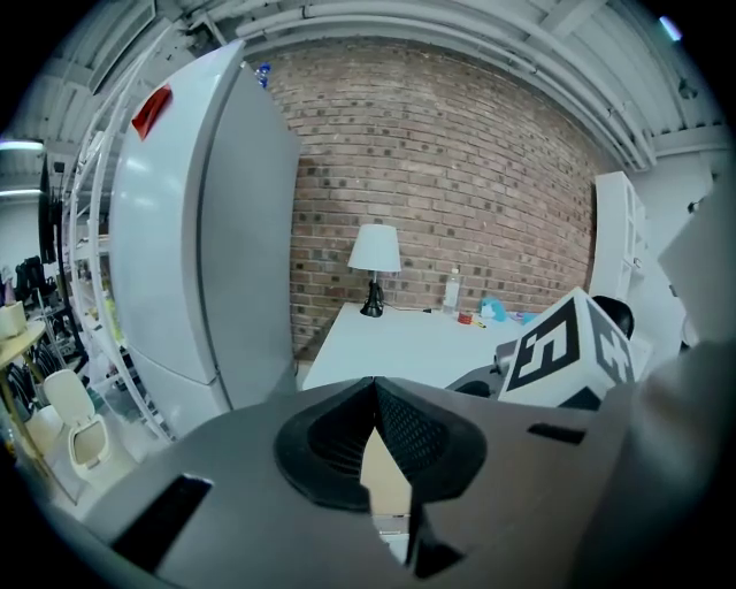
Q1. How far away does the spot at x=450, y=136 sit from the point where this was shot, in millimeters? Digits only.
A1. 671

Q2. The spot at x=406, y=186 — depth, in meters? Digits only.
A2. 0.745

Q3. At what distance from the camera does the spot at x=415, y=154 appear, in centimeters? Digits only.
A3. 70.4

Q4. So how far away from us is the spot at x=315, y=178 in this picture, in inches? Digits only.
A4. 29.1

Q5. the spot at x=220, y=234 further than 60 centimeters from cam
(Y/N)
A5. N

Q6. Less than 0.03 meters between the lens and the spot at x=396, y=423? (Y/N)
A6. N

